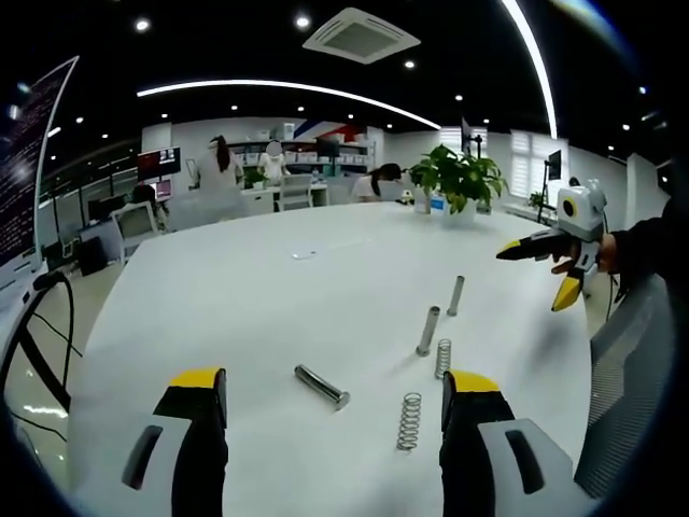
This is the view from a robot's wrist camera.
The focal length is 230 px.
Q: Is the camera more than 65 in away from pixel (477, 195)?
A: No
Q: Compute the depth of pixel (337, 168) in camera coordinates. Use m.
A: 4.232 m
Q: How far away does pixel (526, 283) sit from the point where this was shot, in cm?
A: 37.2 cm
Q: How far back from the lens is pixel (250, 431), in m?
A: 0.139 m
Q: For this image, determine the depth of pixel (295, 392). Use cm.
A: 18.4 cm
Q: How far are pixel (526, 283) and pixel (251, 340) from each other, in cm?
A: 53.1 cm
